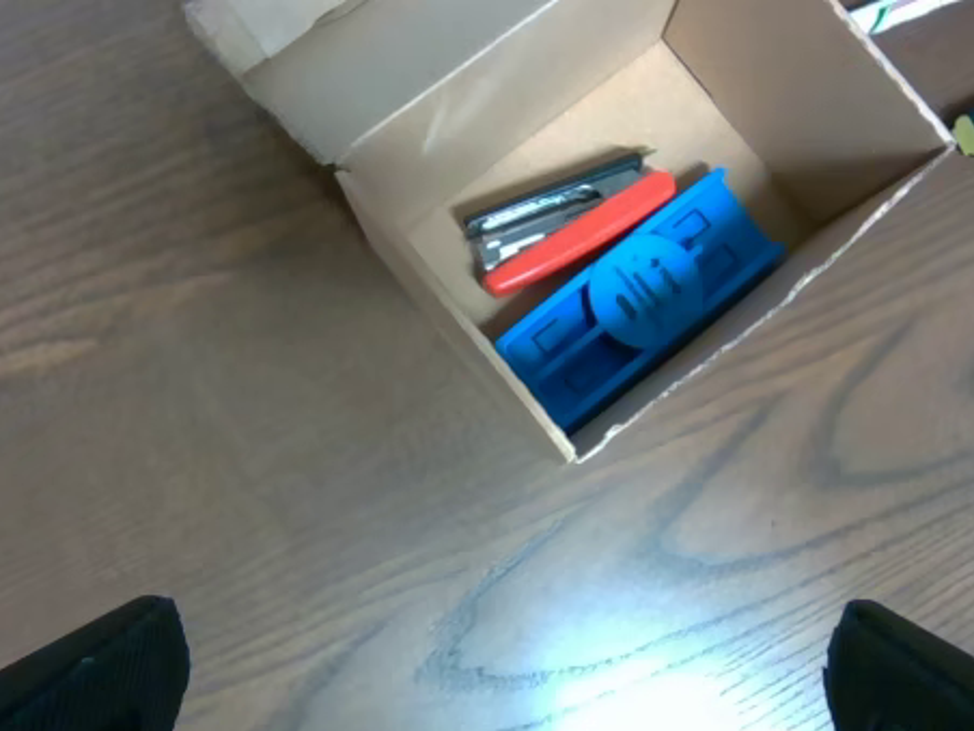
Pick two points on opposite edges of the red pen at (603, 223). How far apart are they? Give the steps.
Physical size ≈ 10.4 cm
Endpoints: (492, 292), (676, 179)
Apparent size = √((676 − 492)² + (292 − 179)²) = 216 px
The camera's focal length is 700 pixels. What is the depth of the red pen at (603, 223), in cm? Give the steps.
Distance = focal length × physical size / apparent size = 700 × 10.4 / 216 = 33.7 cm
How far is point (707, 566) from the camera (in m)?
0.341
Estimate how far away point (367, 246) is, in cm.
34.9
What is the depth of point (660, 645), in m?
0.336
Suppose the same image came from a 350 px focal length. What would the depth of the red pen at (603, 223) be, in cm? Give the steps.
Distance = focal length × physical size / apparent size = 350 × 10.4 / 216 = 16.9 cm
